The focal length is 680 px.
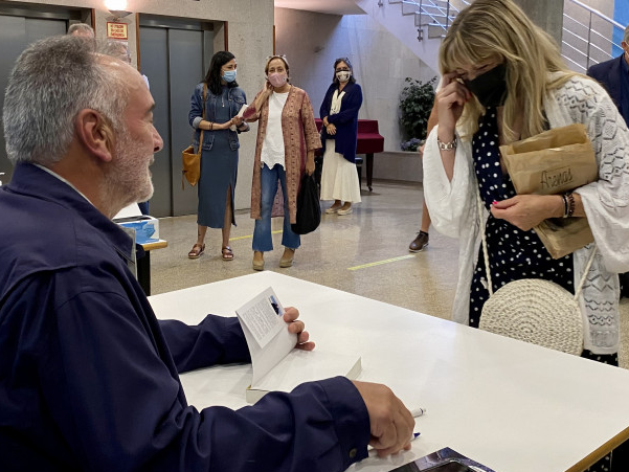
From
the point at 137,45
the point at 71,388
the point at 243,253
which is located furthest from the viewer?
the point at 137,45

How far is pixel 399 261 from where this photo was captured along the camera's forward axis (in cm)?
597

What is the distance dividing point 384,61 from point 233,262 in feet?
28.9

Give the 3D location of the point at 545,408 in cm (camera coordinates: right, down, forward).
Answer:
(44, 33, 133)

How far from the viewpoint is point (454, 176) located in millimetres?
2009

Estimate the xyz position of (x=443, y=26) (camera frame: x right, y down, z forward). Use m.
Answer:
(2.25, -3.67, 11.85)

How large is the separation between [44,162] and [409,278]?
179 inches

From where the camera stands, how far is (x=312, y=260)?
5.98 metres

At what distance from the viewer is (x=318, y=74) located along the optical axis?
13.2 metres

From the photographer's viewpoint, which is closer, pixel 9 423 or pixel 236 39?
pixel 9 423

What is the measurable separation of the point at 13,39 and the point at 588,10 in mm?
8898

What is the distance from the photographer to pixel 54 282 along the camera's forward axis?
0.84m

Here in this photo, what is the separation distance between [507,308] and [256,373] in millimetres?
807

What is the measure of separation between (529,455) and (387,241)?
572 cm

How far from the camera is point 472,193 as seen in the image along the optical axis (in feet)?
6.57

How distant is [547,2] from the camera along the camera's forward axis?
352 inches

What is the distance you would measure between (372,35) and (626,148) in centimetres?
1230

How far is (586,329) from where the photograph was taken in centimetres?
183

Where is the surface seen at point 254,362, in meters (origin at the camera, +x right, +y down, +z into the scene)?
(-0.12, 0.25, 1.35)

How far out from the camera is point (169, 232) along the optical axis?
7.33 m

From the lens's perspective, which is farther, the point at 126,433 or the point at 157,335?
the point at 157,335

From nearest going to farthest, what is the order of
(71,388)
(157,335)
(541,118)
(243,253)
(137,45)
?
1. (71,388)
2. (157,335)
3. (541,118)
4. (243,253)
5. (137,45)

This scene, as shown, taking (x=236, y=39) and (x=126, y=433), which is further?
(x=236, y=39)
